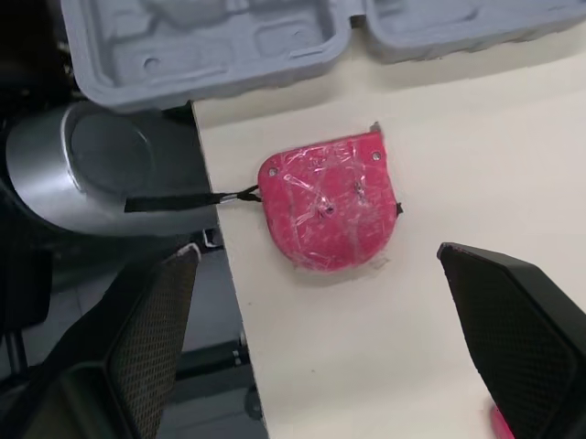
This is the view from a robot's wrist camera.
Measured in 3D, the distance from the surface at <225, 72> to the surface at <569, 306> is 142 millimetres.
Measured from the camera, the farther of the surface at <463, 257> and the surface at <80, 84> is the surface at <80, 84>.
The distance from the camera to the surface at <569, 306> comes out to 66 millimetres.
